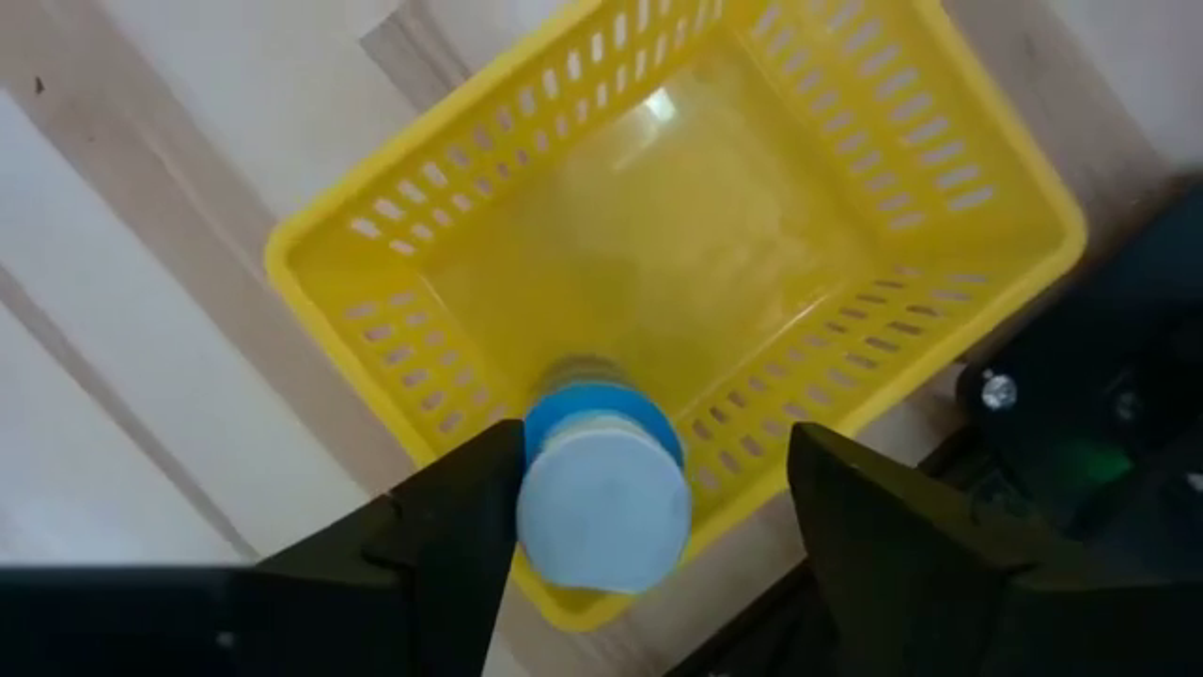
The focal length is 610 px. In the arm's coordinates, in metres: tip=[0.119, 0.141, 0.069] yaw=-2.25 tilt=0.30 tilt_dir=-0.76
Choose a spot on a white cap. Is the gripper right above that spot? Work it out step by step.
White cap: at (602, 506)
Going straight down, the gripper lands at: (660, 444)
Offset right in the image ≈ -0.010 m
Offset up in the image ≈ -0.005 m
Image right, in the arm's axes = (cos(yaw), sin(yaw)) = (cos(-2.25), sin(-2.25)) = (-0.628, -0.778)
Image up, in the arm's axes = (-sin(yaw), cos(yaw)) = (0.778, -0.628)
Move = offset right · image right + offset up · image up = -0.010 · (-0.628, -0.778) + (-0.005) · (0.778, -0.628) = (0.002, 0.011) m
New position = tip + move = (0.119, 0.141) + (0.002, 0.011) = (0.121, 0.152) m
Length of the move = √(0.002² + 0.011²) = 0.011 m
Lined up (within 0.02 m)? 0.011 < 0.02, so yes
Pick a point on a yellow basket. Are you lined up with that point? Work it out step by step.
Yellow basket: at (679, 245)
Going straight down, the gripper lands at: (660, 444)
Offset right in the image ≈ 0.016 m
Offset up in the image ≈ 0.044 m
Image right, in the arm's axes = (cos(yaw), sin(yaw)) = (cos(-2.25), sin(-2.25)) = (-0.628, -0.778)
Image up, in the arm's axes = (-sin(yaw), cos(yaw)) = (0.778, -0.628)
Move = offset right · image right + offset up · image up = 0.016 · (-0.628, -0.778) + 0.044 · (0.778, -0.628) = (0.024, -0.040) m
New position = tip + move = (0.119, 0.141) + (0.024, -0.040) = (0.143, 0.101) m
Length of the move = √(0.024² + (-0.040)²) = 0.047 m
Lined up (within 0.02 m)? 0.047 ≥ 0.02, so no
